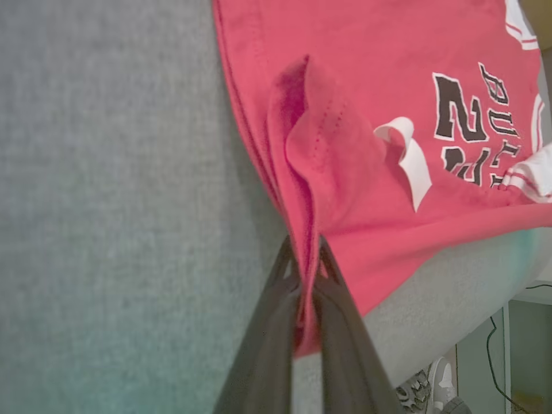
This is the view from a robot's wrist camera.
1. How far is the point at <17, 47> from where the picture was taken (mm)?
About 81 mm.
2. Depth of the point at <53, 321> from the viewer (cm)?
About 8.4 cm.
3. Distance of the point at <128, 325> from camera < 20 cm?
Yes.
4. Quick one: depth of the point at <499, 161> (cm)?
About 23.5 cm.
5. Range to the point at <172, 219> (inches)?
About 4.0 in.
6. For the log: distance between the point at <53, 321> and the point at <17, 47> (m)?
About 0.077 m.
